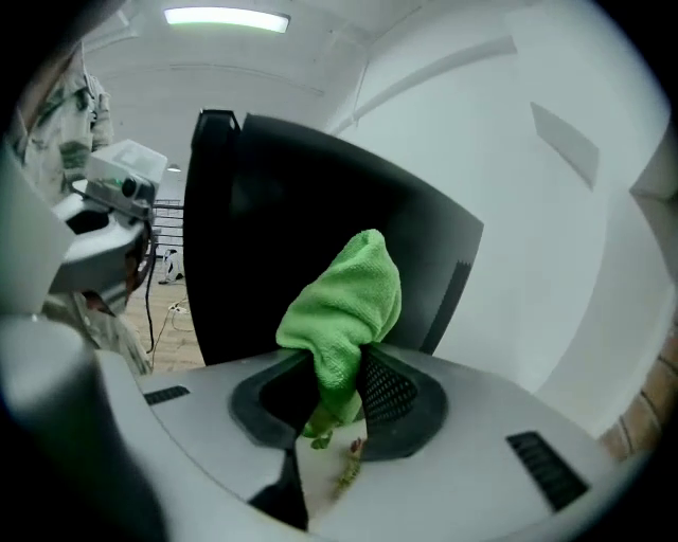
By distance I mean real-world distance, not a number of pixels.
A straight line from the spot at (436, 330) to the spot at (477, 333) would be 31.1 cm long.
From the viewpoint of this photo, the spot at (430, 382) is 5.1 cm away.
Comparing the spot at (391, 385) and the spot at (483, 265), the more distant object is the spot at (483, 265).
